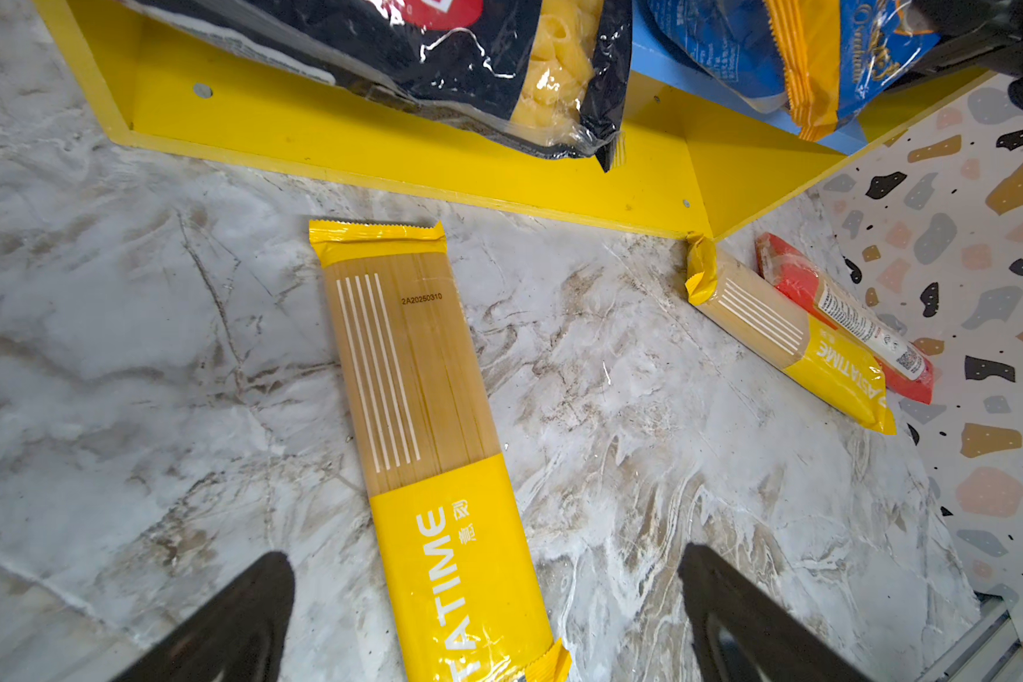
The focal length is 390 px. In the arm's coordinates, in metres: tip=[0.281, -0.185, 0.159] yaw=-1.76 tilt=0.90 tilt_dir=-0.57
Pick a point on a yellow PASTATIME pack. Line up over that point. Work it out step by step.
Yellow PASTATIME pack: pixel (415, 377)
Going straight down, the gripper lands at: (376, 539)
Error right in the picture ≈ 0.013 m
Error up in the picture ≈ 0.085 m
Picture right, in the arm's axes = (cos(yaw), sin(yaw)) = (cos(-1.76), sin(-1.76)) = (-0.188, -0.982)
Picture up, in the arm's axes = (-sin(yaw), cos(yaw)) = (0.982, -0.188)
Move = error right × picture right + error up × picture up = 0.013 × (-0.188, -0.982) + 0.085 × (0.982, -0.188) = (0.081, -0.029) m
Target = tip + move = (0.281, -0.185) + (0.081, -0.029) = (0.362, -0.214) m
Length of the move = √(0.081² + (-0.029)²) = 0.086 m
Lined up before the move (within 0.02 m)? 0.086 ≥ 0.02, so no
